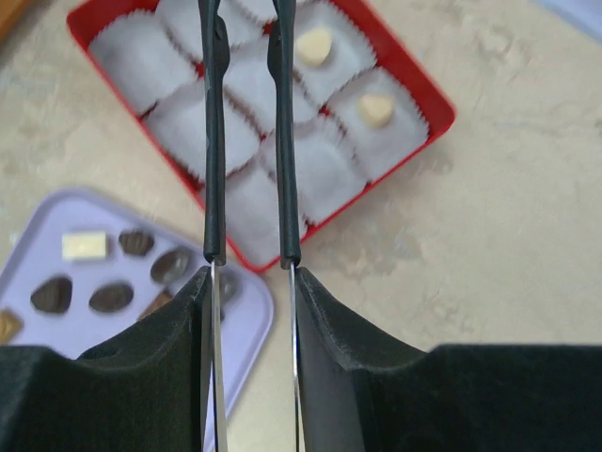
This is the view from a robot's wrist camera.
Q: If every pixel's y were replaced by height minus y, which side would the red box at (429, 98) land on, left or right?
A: right
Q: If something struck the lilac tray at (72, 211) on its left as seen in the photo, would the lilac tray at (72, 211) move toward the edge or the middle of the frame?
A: the middle
